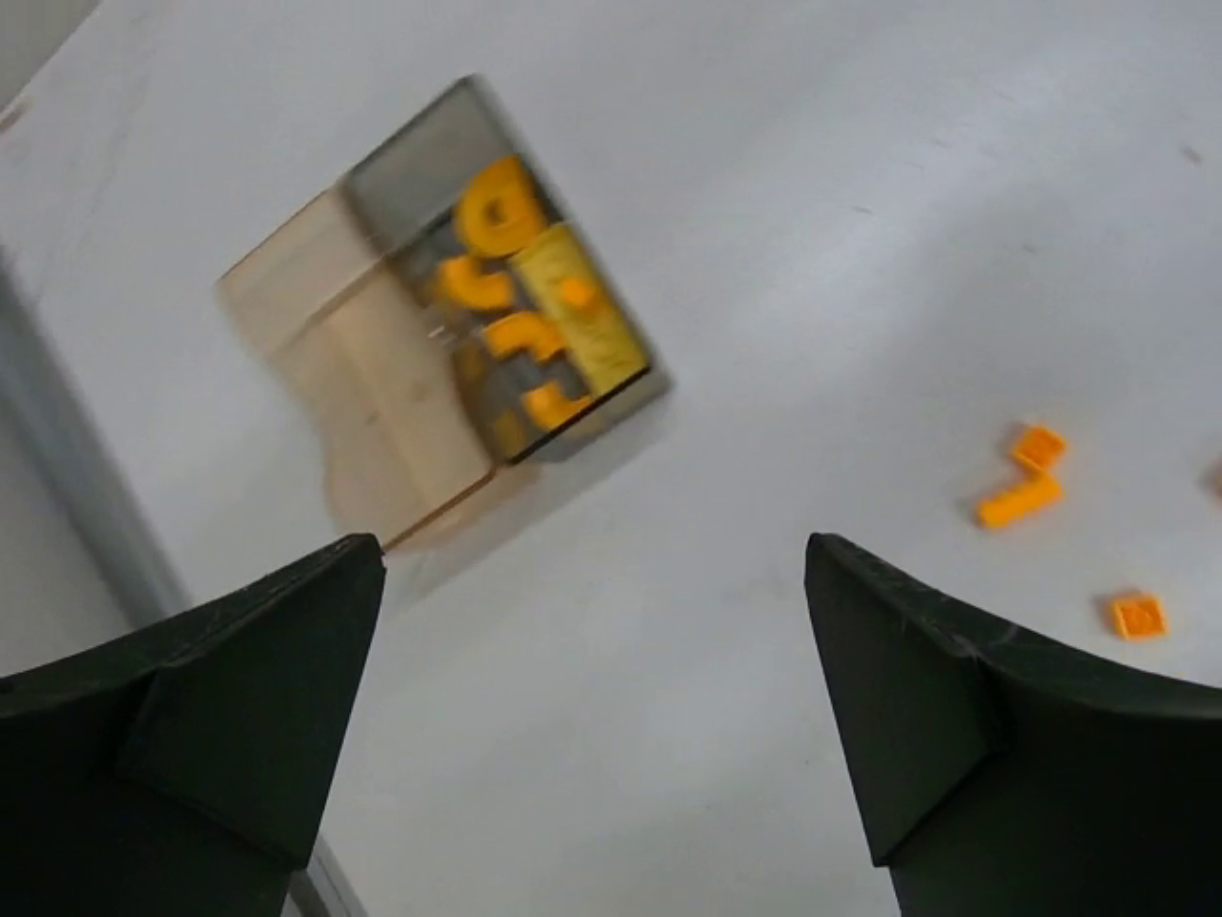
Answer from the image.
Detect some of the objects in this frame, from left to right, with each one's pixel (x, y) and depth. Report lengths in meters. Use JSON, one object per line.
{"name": "orange curved piece", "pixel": [463, 279], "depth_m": 0.378}
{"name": "orange curved piece", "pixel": [499, 213], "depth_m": 0.379}
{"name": "orange curved piece", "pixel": [518, 331], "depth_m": 0.371}
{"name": "orange curved piece", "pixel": [547, 405], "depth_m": 0.365}
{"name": "yellow rectangular block", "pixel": [554, 268], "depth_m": 0.362}
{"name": "orange plastic block", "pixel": [1007, 507], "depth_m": 0.308}
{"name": "orange plastic block", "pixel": [1039, 449], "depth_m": 0.310}
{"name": "orange plastic block", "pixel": [1135, 616], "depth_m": 0.300}

